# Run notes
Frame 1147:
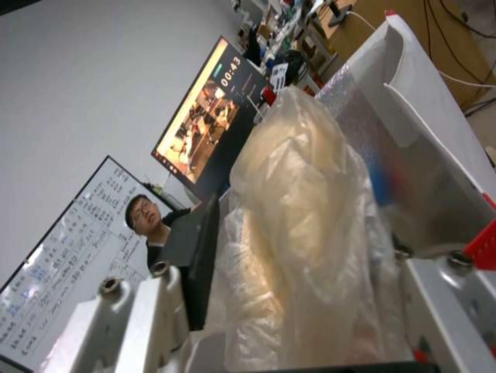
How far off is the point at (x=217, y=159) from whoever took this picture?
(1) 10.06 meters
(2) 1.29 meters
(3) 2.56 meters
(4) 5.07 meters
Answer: (2)
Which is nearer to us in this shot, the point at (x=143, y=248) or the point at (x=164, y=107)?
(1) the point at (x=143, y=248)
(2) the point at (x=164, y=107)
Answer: (1)
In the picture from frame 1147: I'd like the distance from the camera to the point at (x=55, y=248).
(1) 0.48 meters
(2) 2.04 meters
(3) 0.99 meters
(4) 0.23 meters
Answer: (2)
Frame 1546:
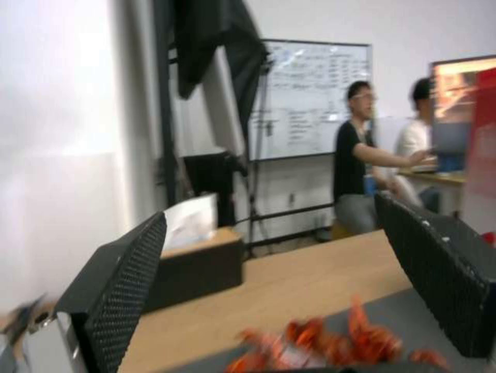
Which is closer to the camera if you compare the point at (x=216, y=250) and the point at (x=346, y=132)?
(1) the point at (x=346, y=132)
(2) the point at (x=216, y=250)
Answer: (2)
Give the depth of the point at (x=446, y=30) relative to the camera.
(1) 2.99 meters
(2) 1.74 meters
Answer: (1)
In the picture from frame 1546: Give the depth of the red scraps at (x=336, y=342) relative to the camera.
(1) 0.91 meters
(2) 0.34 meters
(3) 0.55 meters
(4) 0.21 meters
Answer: (2)
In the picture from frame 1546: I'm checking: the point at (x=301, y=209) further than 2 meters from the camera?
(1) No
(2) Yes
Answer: (2)
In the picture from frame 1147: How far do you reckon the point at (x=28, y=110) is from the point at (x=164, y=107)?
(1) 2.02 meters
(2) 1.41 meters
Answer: (2)
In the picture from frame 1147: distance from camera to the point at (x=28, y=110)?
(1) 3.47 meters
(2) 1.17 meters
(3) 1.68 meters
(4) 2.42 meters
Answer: (4)
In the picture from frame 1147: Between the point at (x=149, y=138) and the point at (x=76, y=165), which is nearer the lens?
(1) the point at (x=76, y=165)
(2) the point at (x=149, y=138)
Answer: (1)
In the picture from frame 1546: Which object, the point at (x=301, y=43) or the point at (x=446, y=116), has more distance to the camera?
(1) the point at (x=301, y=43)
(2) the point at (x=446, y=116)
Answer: (1)
